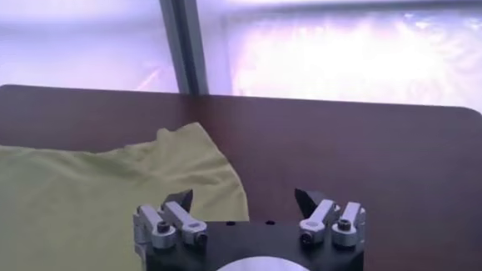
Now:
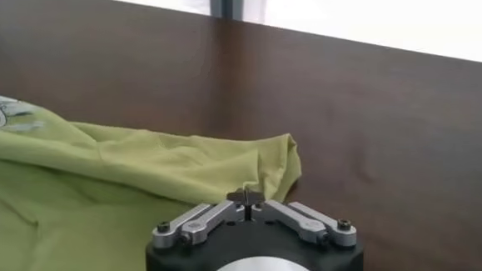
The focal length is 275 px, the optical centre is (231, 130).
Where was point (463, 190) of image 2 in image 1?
[400, 233]
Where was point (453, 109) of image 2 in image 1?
[390, 152]
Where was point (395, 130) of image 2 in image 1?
[339, 182]
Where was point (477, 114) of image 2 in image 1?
[411, 154]
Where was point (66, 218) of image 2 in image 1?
out of view
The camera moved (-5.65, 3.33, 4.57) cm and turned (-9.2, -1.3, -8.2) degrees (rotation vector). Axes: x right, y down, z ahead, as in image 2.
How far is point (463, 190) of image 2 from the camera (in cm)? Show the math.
Same point in image 1: (400, 233)
Lens distortion: small
With the camera's turn undone = (400, 233) rotated by (9.2, 1.3, 8.2) degrees = (387, 208)
Disparity in x = 387 - 463 = -76 px
Pixels from centre = 387 - 231 = 156 px
Depth = (focal length * move right - pixels from centre * move ahead) / disparity = (275 * (-5.65) - 156 * 4.57) / (-76) = (-1553.75 - 712.92) / (-76) = -2266.67 / (-76) = 29.8 cm
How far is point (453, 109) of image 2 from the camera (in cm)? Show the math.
Same point in image 1: (390, 152)
Lens distortion: small
With the camera's turn undone = (390, 152) rotated by (9.2, 1.3, 8.2) degrees = (396, 131)
Disparity in x = 396 - 453 = -57 px
Pixels from centre = 396 - 231 = 165 px
Depth = (focal length * move right - pixels from centre * move ahead) / disparity = (275 * (-5.65) - 165 * 4.57) / (-57) = (-1553.75 - 754.05) / (-57) = -2307.8 / (-57) = 40.5 cm
